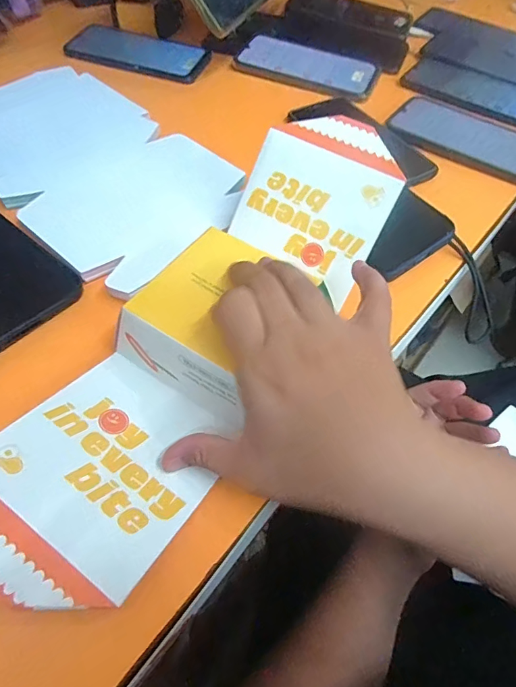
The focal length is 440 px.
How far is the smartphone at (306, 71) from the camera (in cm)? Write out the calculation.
Edge pixels: (241, 51), (374, 85)
Real span across the view ~ 16.7 cm
Span in the image = sqrt((374 - 241)**2 + (85 - 51)**2) = 137 px
Depth = focal length * real span / span in the image = 440 * 16.7 / 137 = 53.6 cm
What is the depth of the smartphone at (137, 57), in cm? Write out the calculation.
Edge pixels: (72, 38), (204, 68)
Real span across the view ~ 16.6 cm
Span in the image = sqrt((204 - 72)**2 + (68 - 38)**2) = 135 px
Depth = focal length * real span / span in the image = 440 * 16.6 / 135 = 54.1 cm
